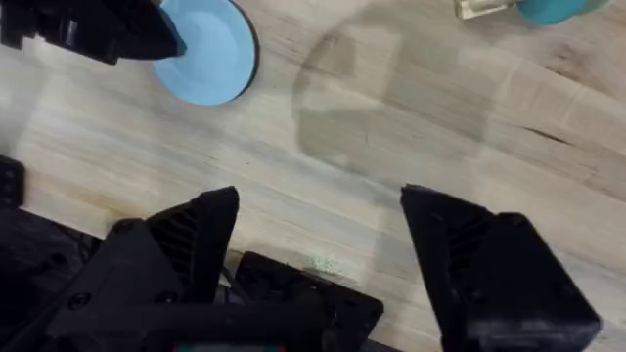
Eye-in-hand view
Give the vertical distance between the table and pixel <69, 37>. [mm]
approximately 98 mm
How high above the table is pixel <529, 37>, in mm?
approximately 0 mm
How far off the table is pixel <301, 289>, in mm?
approximately 16 mm
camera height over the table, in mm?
approximately 386 mm
